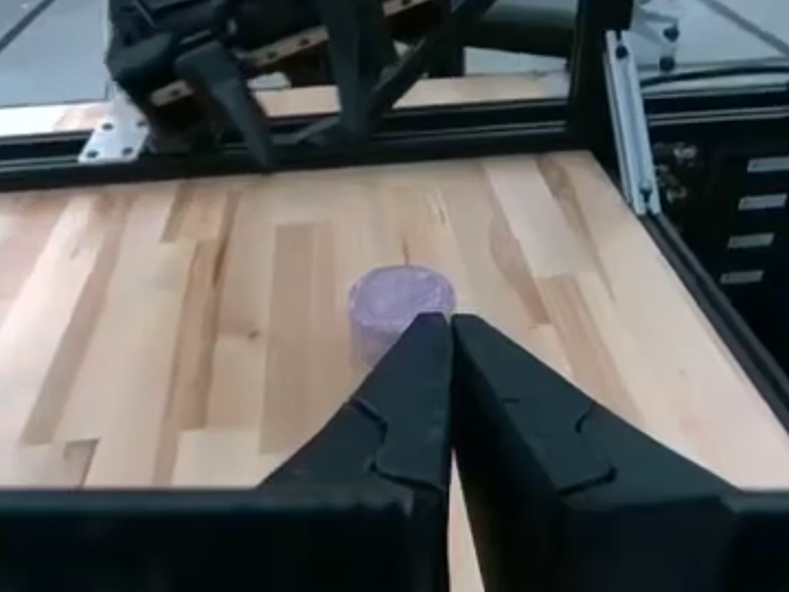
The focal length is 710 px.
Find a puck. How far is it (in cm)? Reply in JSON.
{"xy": [402, 294], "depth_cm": 40.8}
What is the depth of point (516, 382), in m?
0.080
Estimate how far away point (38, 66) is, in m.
3.132
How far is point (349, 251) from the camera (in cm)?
51.3
